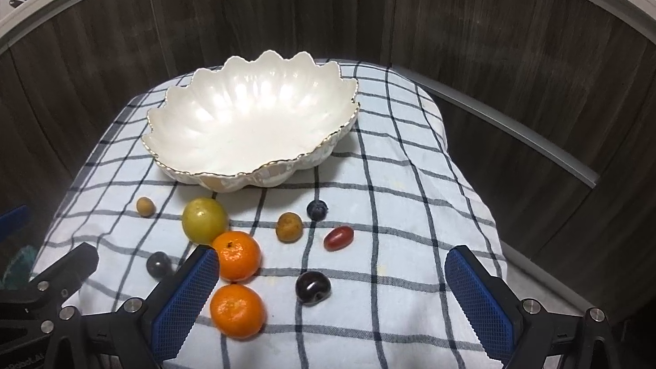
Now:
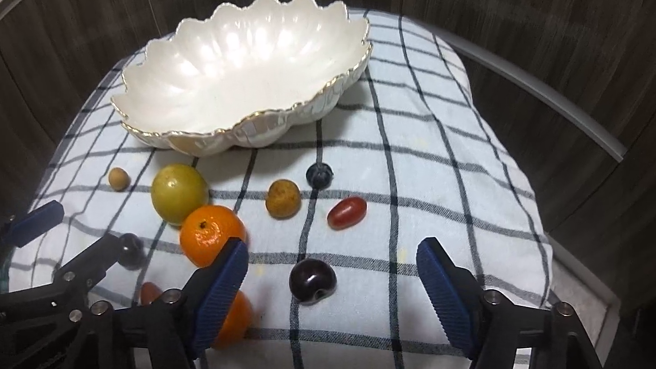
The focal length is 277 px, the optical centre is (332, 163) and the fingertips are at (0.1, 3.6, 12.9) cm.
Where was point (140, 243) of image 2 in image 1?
[170, 260]
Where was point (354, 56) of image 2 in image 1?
[345, 113]
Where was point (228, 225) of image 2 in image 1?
[249, 246]
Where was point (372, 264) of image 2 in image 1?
[358, 276]
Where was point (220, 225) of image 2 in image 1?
[243, 245]
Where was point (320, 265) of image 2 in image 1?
[318, 275]
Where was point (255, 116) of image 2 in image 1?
[270, 164]
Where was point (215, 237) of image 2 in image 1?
[239, 254]
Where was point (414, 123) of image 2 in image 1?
[394, 168]
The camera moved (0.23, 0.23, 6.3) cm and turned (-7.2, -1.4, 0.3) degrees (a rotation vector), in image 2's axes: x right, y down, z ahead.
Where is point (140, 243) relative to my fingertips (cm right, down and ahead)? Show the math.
Match in image 1: (170, 260)
Lens distortion: too large to triangulate
Depth by eye ~ 17.7 cm
Right of the camera ~ -15.4 cm
Down from the camera ~ 6.5 cm
Offset = (right, down, depth) - fingertips = (-15.4, 6.5, 17.7) - (0.1, 3.6, 12.9) = (-15.5, 2.9, 4.8) cm
If I closed now, would that point be between the fingertips? no
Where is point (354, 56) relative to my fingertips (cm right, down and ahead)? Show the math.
Match in image 1: (345, 113)
Lens distortion: too large to triangulate
Depth by eye ~ 26.5 cm
Right of the camera ~ 2.2 cm
Down from the camera ~ -10.8 cm
Offset = (right, down, depth) - fingertips = (2.2, -10.8, 26.5) - (0.1, 3.6, 12.9) = (2.1, -14.4, 13.6) cm
If I closed now, would that point be between the fingertips? no
